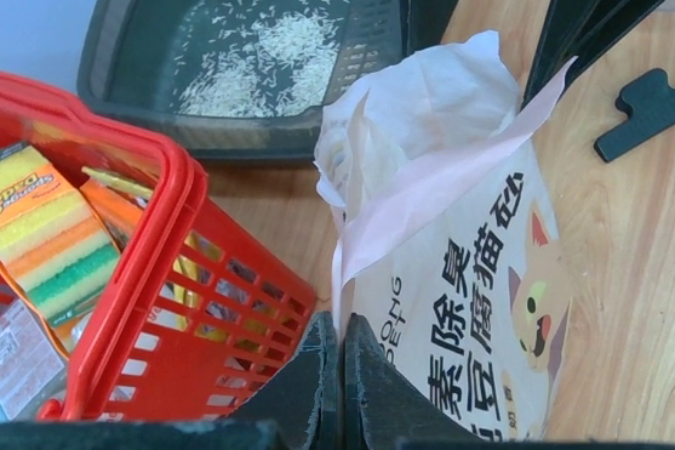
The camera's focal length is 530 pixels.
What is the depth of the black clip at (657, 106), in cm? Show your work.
Physical size ≈ 4.3 cm
Opposite edges: (640, 77), (669, 126)
Size in pixels = √((669 − 640)² + (126 − 77)²) = 57 px
Depth = focal length × physical size / size in pixels = 530 × 4.3 / 57 = 40.0 cm
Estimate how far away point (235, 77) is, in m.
0.584
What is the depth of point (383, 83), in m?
0.221
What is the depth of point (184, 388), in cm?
33.4
